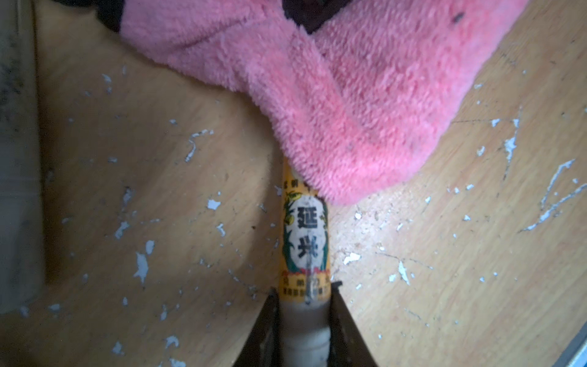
In the tool frame, the pink rag at (359, 89) is offset from the fingertips by 0.025 m to the right, 0.083 m up and 0.033 m forward.
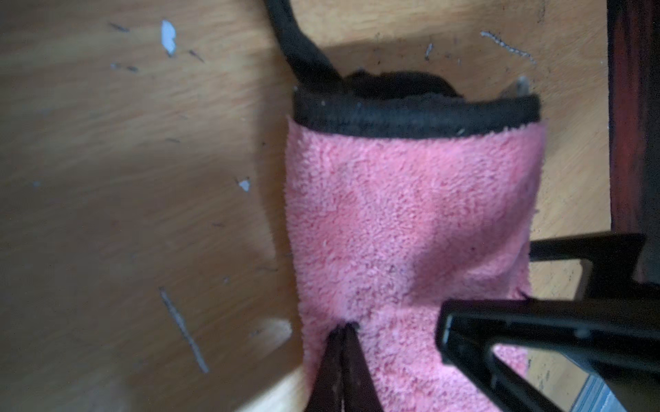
In the tool frame, the pink rag at (409, 215) is offset from the fingertips by 0.025 m to the right, 0.049 m up and 0.011 m forward.
